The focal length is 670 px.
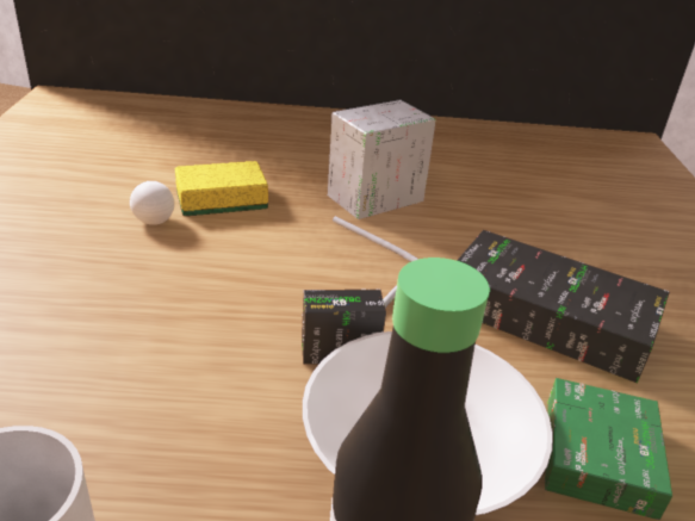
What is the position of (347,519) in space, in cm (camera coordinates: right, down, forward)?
(0.0, 10.1, 26.0)

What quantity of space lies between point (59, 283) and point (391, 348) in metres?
0.442

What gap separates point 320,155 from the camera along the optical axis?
83.9cm

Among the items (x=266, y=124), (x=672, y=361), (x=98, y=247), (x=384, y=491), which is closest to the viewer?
(x=384, y=491)

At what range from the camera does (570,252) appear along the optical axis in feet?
2.254

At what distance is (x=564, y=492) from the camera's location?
430 mm

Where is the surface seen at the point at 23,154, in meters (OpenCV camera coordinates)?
(-0.379, -0.124, 0.785)

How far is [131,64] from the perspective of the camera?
3.117 feet

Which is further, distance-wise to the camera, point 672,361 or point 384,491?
point 672,361

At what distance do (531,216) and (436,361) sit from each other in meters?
0.561

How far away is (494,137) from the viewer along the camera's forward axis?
928mm

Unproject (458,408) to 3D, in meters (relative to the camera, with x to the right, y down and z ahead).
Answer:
(0.039, 0.052, 0.235)

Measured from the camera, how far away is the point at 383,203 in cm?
72.0

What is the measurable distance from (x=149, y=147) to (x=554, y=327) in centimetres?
53.6

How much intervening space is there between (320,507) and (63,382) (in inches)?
8.39

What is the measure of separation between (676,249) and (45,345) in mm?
617

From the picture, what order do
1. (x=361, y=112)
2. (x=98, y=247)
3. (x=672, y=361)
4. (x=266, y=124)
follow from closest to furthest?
(x=672, y=361), (x=98, y=247), (x=361, y=112), (x=266, y=124)

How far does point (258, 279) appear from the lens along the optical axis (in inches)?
23.96

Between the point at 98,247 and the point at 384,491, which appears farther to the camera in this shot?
the point at 98,247

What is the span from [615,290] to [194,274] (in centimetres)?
36.9

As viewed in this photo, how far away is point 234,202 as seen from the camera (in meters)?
0.700

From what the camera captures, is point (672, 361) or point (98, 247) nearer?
point (672, 361)

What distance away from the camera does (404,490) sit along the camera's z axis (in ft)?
0.792
